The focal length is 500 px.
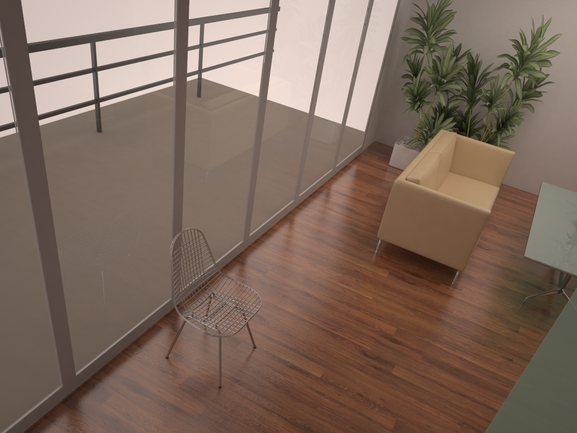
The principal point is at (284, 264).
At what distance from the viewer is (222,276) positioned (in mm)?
4266

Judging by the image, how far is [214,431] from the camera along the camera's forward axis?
3042 mm

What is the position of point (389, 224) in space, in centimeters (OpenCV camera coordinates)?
(99, -38, 471)

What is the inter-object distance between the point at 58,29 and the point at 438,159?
381 centimetres

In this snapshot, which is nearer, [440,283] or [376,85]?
[440,283]

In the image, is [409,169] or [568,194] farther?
[568,194]

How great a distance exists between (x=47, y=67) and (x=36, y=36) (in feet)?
0.42

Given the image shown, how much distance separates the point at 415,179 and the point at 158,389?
284 centimetres

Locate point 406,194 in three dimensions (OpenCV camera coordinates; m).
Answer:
(1.10, -0.64, 4.48)

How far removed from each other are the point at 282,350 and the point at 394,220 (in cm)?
179

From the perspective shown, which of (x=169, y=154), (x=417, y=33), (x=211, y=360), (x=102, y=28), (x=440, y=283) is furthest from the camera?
(x=417, y=33)

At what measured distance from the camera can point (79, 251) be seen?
8.73 feet

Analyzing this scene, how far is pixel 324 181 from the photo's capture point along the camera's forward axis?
596cm

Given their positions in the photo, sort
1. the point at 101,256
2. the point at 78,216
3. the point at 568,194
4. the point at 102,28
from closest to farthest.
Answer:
1. the point at 102,28
2. the point at 78,216
3. the point at 101,256
4. the point at 568,194

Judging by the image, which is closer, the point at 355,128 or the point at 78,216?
the point at 78,216

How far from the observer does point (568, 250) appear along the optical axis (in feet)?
14.4

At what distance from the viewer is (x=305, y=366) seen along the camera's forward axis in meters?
3.58

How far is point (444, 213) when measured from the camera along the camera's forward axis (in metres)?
4.40

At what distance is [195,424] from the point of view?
3.06m

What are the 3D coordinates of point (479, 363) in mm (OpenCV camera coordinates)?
(1519, 768, 3877)

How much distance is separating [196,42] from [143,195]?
0.93 metres

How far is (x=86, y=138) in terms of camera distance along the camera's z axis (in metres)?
2.40

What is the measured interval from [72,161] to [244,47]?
4.98ft
